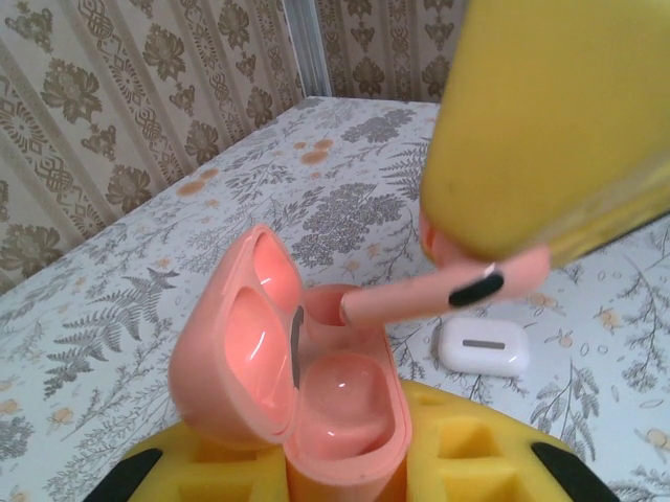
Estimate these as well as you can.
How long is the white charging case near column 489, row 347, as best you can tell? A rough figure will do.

~59mm.

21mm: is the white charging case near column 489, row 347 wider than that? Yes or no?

Yes.

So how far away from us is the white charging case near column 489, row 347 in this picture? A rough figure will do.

~271mm.

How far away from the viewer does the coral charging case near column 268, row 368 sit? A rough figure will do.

~68mm.

